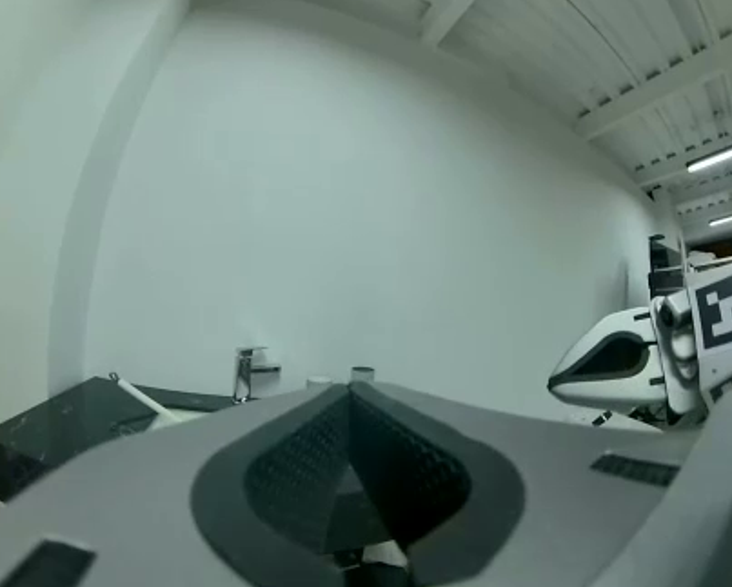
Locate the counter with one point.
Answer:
[60,418]

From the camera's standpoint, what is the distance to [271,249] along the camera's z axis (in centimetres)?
105.0

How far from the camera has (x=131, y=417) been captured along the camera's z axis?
2.149ft

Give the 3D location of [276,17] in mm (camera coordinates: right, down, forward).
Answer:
(-500, -1557, 1037)

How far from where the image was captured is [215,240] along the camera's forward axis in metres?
0.963

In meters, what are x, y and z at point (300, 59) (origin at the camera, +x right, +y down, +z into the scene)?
(-0.338, -1.221, 1.094)

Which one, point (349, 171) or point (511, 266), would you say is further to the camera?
point (511, 266)

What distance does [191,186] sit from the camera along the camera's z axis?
36.21 inches

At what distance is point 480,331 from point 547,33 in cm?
229.3

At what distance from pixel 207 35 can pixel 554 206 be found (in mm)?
2544

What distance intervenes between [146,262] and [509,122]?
7.829 feet

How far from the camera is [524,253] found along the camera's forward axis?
5.310 feet

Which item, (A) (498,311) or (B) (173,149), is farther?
(A) (498,311)

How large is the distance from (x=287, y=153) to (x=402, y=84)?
0.873m

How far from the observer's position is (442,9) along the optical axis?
116.1cm

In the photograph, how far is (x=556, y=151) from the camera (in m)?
1.902

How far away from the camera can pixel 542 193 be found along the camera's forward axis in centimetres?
175.0

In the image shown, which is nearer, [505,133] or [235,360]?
[235,360]
